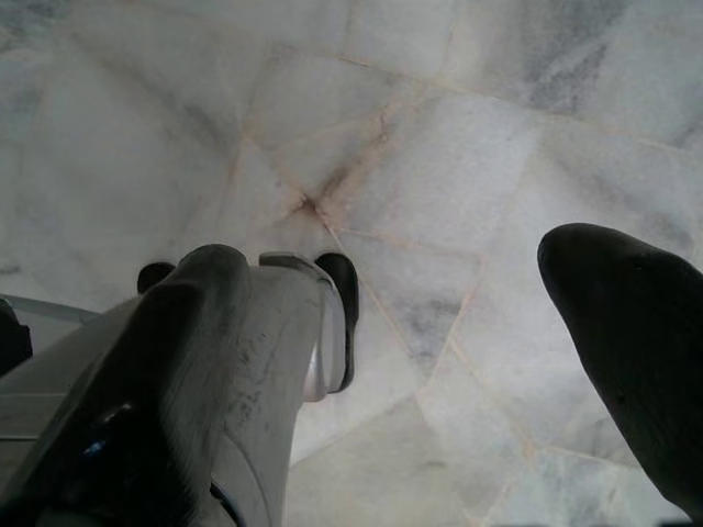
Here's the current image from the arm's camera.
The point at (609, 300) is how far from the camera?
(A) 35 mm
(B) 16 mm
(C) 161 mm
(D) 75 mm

(D)

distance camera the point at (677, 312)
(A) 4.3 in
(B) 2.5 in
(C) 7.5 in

(B)

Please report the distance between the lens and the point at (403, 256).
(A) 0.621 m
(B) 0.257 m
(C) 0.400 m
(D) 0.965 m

(A)

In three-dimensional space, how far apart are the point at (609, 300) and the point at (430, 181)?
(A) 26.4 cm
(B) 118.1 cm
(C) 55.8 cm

(C)

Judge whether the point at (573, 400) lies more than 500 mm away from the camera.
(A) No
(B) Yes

(B)

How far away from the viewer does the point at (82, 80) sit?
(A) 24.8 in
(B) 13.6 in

(A)

